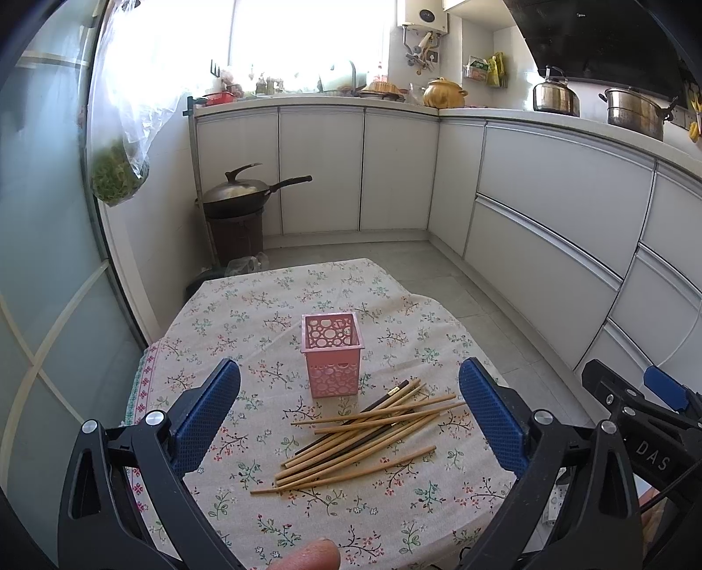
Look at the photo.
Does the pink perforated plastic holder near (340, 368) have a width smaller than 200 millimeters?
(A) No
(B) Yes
(B)

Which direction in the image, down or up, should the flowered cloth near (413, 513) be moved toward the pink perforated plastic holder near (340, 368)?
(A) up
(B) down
(A)

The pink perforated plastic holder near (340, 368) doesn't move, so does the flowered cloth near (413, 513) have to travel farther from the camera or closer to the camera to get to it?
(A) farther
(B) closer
(A)

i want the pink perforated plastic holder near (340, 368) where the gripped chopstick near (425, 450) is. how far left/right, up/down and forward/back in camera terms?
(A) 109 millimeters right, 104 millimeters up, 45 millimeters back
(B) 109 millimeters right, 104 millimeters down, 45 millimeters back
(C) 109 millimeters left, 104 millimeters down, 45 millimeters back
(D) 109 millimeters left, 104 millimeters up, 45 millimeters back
(B)

